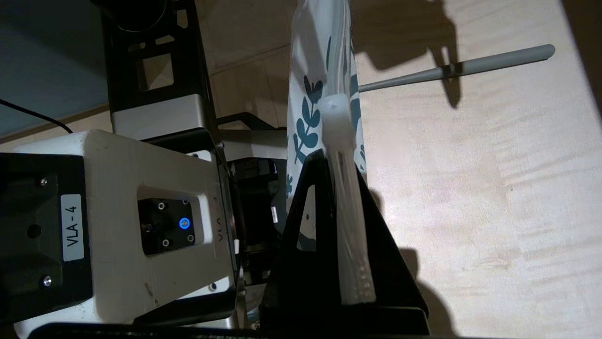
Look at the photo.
1. How far is the toothbrush at (461, 68) from me, looking through this camera? I need it in m. Format: JSON
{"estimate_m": 0.246}
2. Pick the farther one: the spot at pixel (509, 228) or the spot at pixel (57, 54). Format: JSON
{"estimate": "spot at pixel (57, 54)"}
3. How far is it from the toothbrush at (461, 68) over to the spot at pixel (538, 181)? I need it in m. Format: JSON
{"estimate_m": 0.105}
4. Camera-to-spot at pixel (564, 130) range? I need it in m. Format: JSON
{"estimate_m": 0.230}
5. At what distance from the camera does the spot at pixel (262, 67) appear? I need it in m. Format: JSON
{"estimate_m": 1.113}
6. How far is the spot at pixel (456, 326) from the spot at pixel (262, 67)? I need it in m. Format: JSON
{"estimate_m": 1.048}
